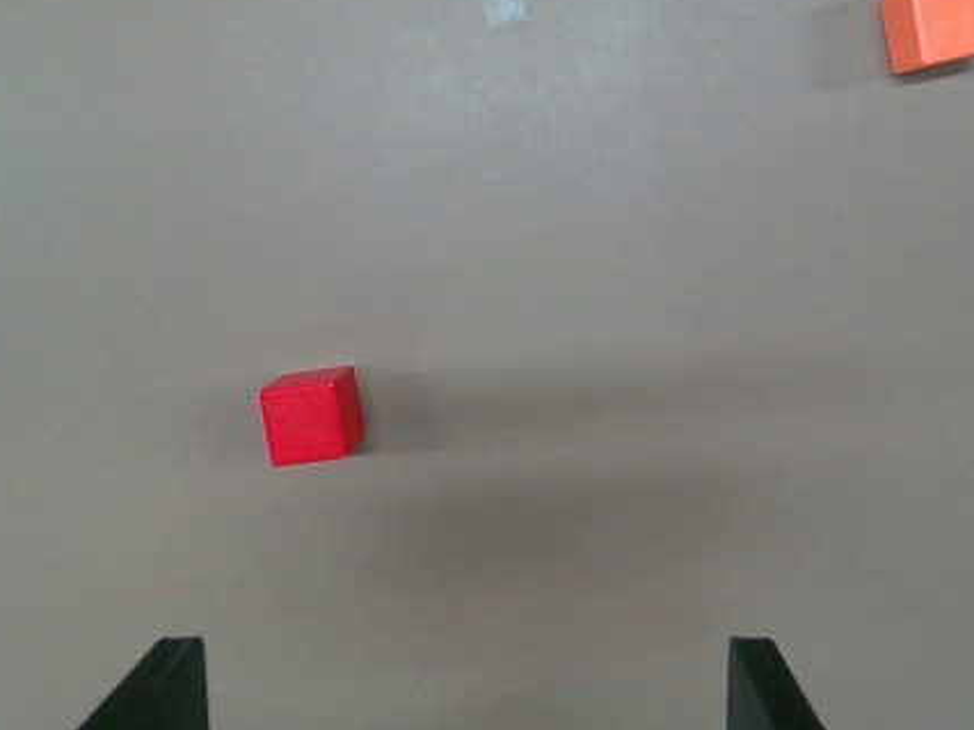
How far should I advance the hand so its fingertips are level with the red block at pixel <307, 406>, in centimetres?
Approximately 36 cm.
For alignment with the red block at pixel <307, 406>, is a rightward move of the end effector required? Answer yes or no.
no
